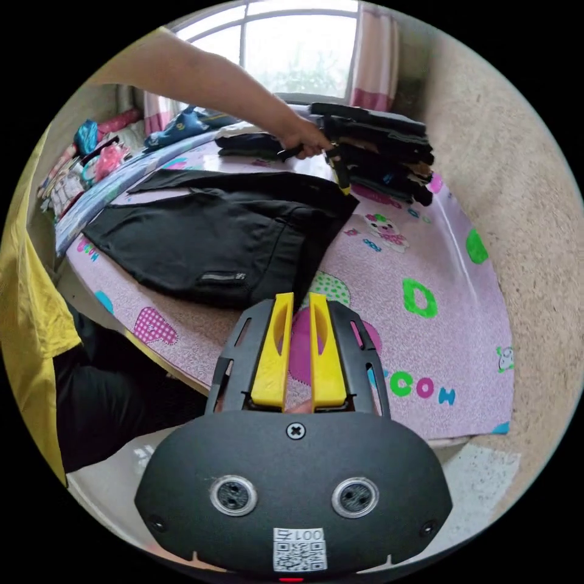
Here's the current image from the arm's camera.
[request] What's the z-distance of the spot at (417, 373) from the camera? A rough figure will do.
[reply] It's about 8in away.
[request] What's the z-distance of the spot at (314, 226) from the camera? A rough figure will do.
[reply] It's about 12in away.
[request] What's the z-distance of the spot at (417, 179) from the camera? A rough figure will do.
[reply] It's about 14in away.
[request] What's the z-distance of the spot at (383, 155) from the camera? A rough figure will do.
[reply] It's about 13in away.
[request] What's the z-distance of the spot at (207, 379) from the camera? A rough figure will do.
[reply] It's about 7in away.
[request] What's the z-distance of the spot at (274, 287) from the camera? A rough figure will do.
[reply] It's about 9in away.
